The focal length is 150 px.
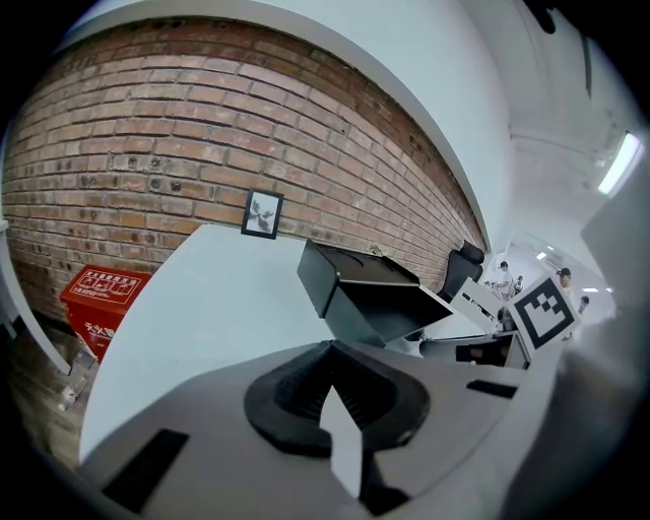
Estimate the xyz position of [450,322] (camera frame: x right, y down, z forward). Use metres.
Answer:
(0.347, 0.172, 0.345)

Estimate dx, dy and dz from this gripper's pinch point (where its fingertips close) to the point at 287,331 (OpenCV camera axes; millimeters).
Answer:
(-57, 36, 72)

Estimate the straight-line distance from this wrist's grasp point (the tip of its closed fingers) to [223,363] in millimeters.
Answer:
116

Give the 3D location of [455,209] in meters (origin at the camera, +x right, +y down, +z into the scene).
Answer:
(1.033, -0.416, 0.983)

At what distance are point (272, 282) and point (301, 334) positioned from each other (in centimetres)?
11.8

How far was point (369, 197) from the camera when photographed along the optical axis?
0.62 meters

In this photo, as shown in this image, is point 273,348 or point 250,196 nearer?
point 273,348

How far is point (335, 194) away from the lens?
1.815 ft

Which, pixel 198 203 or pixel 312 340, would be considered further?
pixel 198 203

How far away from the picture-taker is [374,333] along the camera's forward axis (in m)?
0.14

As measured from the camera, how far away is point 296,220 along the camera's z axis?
21.11 inches

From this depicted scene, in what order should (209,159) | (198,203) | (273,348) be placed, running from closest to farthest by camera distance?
1. (273,348)
2. (209,159)
3. (198,203)

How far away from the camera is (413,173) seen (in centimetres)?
65.8

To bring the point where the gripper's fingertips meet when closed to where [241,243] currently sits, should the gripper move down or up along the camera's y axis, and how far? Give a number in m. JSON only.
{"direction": "up", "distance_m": 0.101}

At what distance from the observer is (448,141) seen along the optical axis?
48.7 centimetres

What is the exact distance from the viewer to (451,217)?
1.00 meters

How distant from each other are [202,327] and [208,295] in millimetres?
58

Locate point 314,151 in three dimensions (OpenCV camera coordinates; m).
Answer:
(-0.042, -0.369, 0.450)

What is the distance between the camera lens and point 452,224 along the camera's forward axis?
41.55 inches

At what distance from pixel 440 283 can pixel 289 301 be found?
6.030 ft

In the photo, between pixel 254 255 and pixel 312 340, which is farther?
pixel 254 255

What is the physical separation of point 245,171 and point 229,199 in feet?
0.33

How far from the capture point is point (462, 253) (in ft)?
3.97

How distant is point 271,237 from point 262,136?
317mm

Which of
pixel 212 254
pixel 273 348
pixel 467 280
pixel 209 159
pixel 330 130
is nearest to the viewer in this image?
pixel 273 348

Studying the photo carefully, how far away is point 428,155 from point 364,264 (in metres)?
0.82

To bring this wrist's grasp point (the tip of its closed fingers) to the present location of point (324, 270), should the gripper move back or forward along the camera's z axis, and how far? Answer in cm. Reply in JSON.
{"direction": "forward", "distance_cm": 11.4}
